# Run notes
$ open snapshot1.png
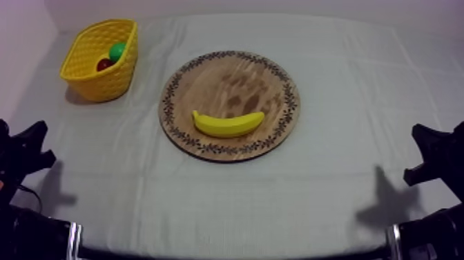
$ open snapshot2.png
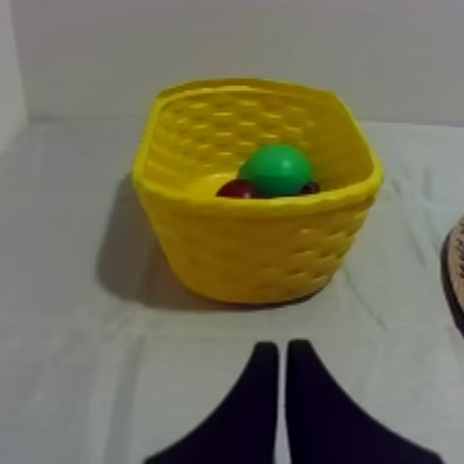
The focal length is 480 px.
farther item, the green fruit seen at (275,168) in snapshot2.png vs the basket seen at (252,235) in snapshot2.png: the green fruit
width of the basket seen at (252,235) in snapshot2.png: 7 inches
